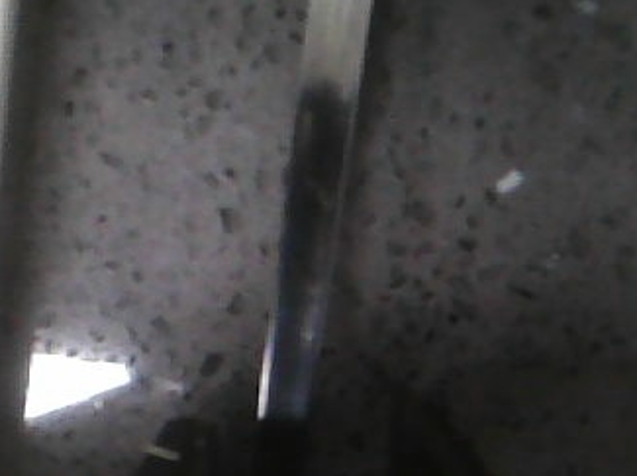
> Need depth of the slim silver utensil handle at (334, 14) from the camera. [cm] No need to be exact. Format: JSON
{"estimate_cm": 12}
> From the camera, how far is the spot at (132, 204)? [cm] No need to be exact. Format: JSON
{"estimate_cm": 12}
> distance camera the spot at (473, 218)
[cm] No need to be exact. Format: JSON
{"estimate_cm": 13}
> Not the pixel distance, the real one: how far is the slim silver utensil handle at (334, 14) from the spot at (320, 269)? [cm] No need to be exact. Format: JSON
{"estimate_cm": 3}
> At what distance from the camera does the spot at (551, 112) appear? [cm] No need to be exact. Format: JSON
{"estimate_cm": 12}
> Work out how far the spot at (334, 422) is from the camera's viewpoint. [cm] No need to be exact. Format: JSON
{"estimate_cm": 13}
> Is the spot at (402, 302) out past 7 cm from the camera? Format: JSON
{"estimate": true}
